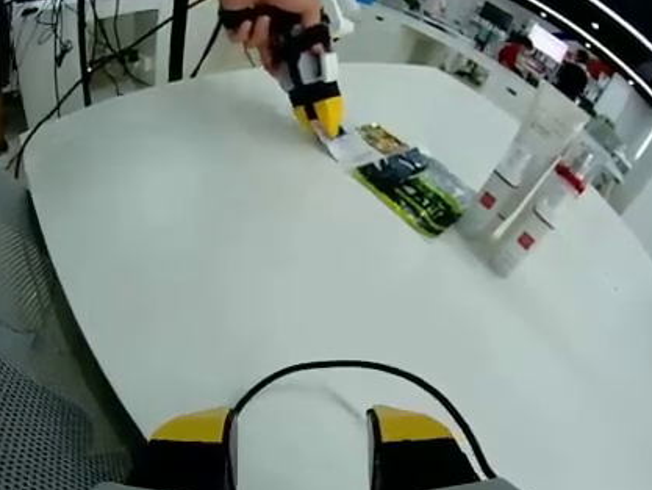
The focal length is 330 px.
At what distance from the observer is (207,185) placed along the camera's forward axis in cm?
29.6

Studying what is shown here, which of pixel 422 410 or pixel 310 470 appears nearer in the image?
pixel 310 470

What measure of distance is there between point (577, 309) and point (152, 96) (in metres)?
0.660

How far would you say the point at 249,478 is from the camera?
0.149 meters

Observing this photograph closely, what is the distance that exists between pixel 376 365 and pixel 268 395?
0.079m

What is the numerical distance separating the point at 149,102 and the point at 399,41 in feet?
8.661

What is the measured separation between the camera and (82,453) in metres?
0.119

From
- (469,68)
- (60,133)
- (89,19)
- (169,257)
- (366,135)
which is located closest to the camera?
(169,257)

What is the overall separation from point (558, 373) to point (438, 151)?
36.6cm

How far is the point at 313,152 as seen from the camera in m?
0.385

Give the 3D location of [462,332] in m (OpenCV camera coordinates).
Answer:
(0.120, 0.075, 0.266)

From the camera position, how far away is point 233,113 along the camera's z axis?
1.314ft

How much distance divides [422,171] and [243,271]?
0.288 m

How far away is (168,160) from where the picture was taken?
0.304 metres

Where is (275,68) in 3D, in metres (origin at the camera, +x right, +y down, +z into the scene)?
(-0.053, -0.203, 0.337)

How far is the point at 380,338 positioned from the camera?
23.8cm

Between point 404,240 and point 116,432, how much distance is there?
29.3 cm

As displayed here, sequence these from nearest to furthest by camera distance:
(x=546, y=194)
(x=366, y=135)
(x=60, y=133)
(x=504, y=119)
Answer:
1. (x=546, y=194)
2. (x=60, y=133)
3. (x=366, y=135)
4. (x=504, y=119)

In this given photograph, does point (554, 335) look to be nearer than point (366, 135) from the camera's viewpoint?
Yes

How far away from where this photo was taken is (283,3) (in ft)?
0.889

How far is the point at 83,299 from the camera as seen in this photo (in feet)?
0.605

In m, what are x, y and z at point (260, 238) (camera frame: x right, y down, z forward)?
(-0.054, -0.005, 0.270)

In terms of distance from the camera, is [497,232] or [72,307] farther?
[497,232]
